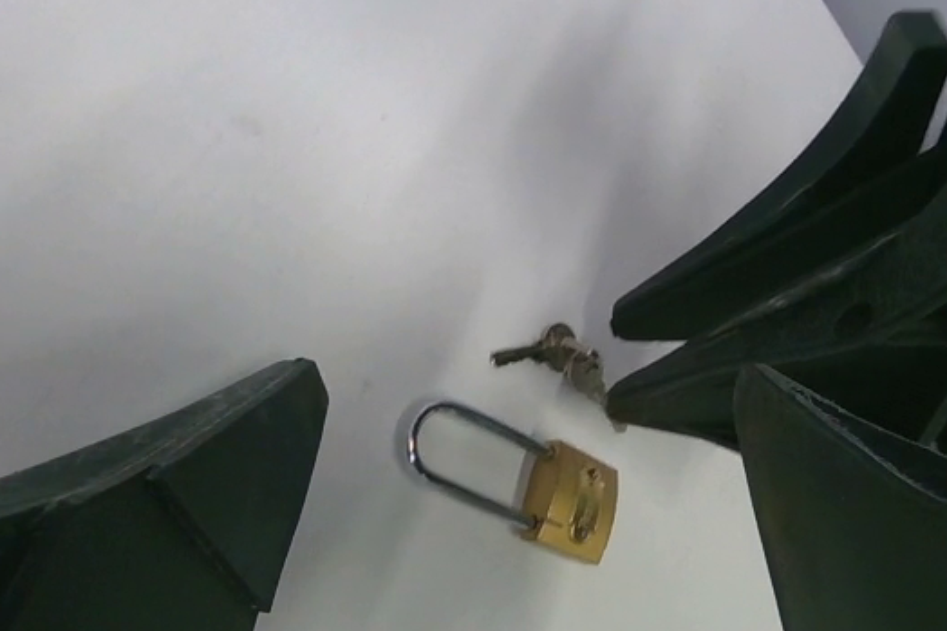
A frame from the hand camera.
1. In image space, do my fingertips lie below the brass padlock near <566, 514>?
No.
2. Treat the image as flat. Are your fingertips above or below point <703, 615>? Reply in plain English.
The fingertips appear above point <703, 615> in the image.
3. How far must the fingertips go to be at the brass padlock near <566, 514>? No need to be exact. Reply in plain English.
That's about 7 centimetres.
